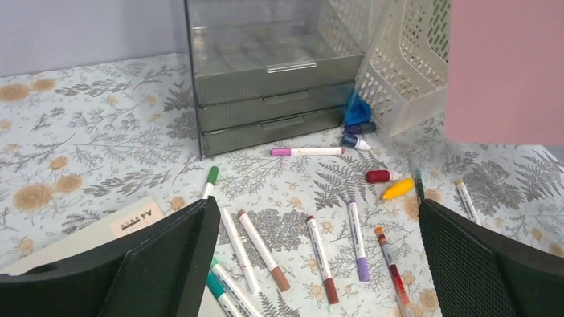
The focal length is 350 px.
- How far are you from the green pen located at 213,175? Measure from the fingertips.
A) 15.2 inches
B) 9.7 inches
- A)
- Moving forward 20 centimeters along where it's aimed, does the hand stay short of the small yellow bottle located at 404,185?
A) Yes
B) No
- A)
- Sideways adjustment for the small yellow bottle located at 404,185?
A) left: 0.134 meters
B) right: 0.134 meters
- B)
